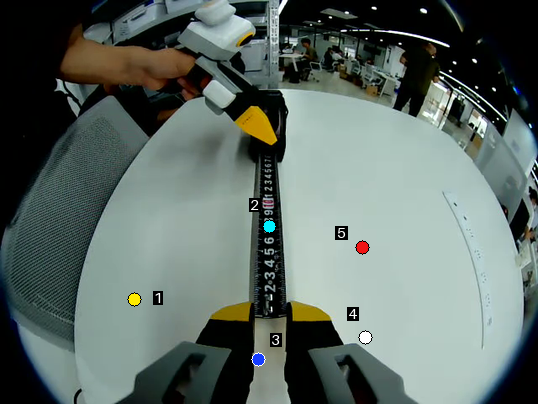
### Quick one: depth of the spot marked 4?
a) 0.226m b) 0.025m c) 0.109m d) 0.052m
c

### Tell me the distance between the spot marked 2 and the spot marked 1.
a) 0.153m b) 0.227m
a

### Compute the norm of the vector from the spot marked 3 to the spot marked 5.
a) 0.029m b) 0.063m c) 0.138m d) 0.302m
c

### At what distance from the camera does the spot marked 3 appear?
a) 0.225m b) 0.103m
b

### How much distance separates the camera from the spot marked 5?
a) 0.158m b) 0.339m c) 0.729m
a

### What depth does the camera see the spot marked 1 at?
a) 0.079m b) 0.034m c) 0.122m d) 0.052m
c

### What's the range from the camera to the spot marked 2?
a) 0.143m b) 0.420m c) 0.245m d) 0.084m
a

